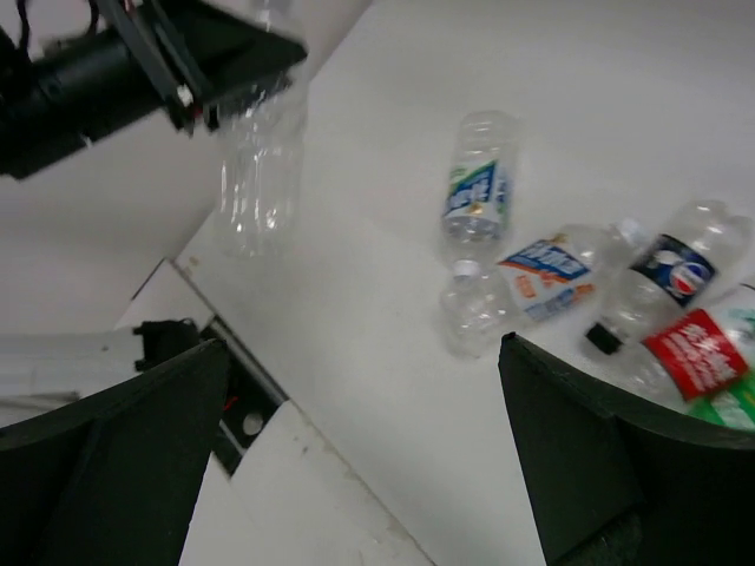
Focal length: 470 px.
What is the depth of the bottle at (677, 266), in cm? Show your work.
Physical size ≈ 15.0 cm
Endpoints: (597, 346), (730, 214)
Size in pixels = √((730 − 597)² + (346 − 214)²) = 187 px
Depth = focal length × physical size ÷ size in pixels = 470 × 15.0 ÷ 187 = 37.7 cm
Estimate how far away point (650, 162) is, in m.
0.48
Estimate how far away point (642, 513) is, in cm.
6.9
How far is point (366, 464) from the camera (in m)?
0.51
